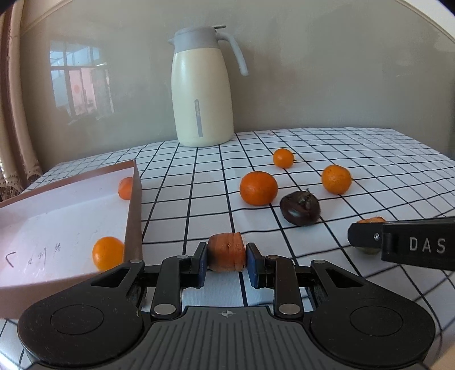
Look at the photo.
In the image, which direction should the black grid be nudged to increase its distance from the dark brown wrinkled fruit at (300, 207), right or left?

right

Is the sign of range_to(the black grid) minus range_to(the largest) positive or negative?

positive

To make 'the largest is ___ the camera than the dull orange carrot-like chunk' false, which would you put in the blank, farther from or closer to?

closer to

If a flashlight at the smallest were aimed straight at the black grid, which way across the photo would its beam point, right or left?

right

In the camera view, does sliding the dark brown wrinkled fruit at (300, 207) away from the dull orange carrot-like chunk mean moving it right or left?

right

